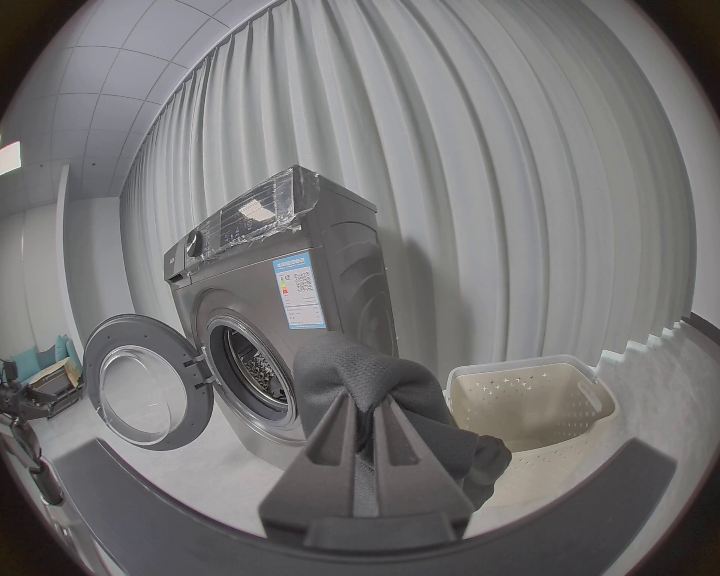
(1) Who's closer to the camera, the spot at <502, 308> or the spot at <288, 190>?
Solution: The spot at <288, 190>
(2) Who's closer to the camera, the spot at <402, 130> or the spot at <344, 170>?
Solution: The spot at <402, 130>
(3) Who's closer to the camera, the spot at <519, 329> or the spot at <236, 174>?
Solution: The spot at <519, 329>
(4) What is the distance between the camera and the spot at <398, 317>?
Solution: About 31.4 inches
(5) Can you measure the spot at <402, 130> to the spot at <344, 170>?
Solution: About 11.3 inches
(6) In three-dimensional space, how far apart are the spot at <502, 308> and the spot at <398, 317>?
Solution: About 16.7 inches
